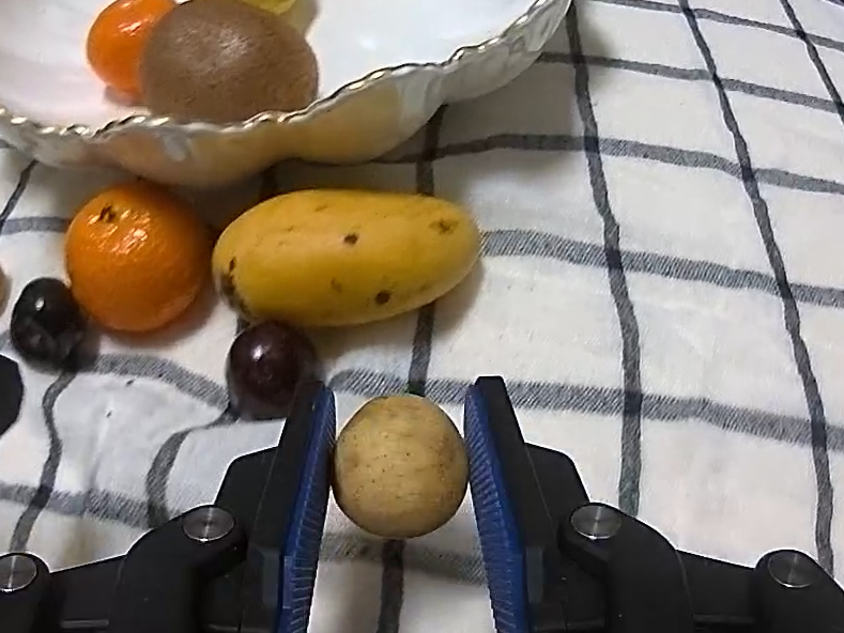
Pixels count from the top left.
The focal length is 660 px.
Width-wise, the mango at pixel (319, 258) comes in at 3.6 centimeters.
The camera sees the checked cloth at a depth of 19.5 centimeters.
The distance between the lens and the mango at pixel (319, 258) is 17.0 centimeters.
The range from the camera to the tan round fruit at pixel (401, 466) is 10.4 centimeters.
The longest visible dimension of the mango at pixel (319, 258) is 7.5 centimeters.
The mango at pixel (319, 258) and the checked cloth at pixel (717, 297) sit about 12.6 centimeters from each other.
